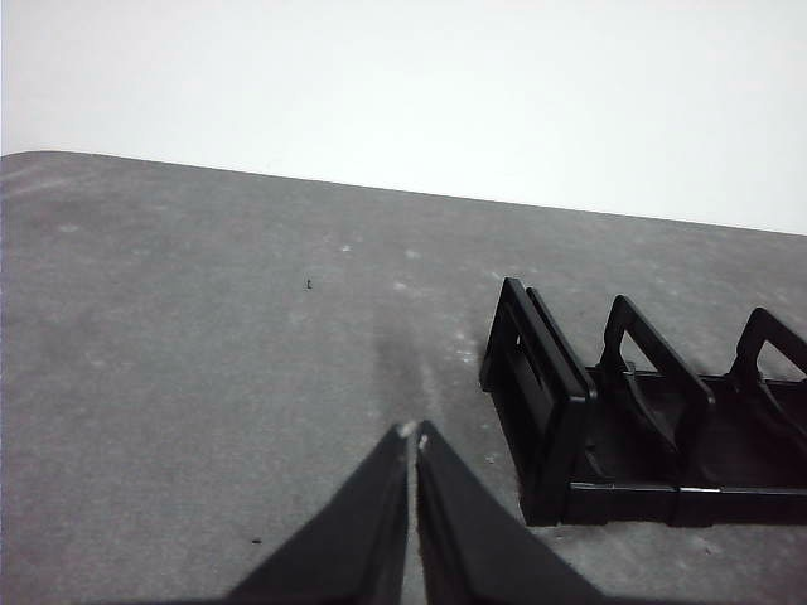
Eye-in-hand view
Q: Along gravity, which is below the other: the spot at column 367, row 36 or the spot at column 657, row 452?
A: The spot at column 657, row 452.
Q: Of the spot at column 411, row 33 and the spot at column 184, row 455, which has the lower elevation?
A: The spot at column 184, row 455.
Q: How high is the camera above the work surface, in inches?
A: 8.5 inches.
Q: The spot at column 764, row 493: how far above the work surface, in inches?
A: 0.8 inches.
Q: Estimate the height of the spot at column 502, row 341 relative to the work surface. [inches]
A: 1.6 inches.
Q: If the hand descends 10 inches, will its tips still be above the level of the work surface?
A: Nope.
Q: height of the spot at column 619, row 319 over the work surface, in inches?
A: 2.5 inches.
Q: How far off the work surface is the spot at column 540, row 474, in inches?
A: 1.1 inches.
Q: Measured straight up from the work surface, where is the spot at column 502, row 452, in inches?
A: 0.0 inches.
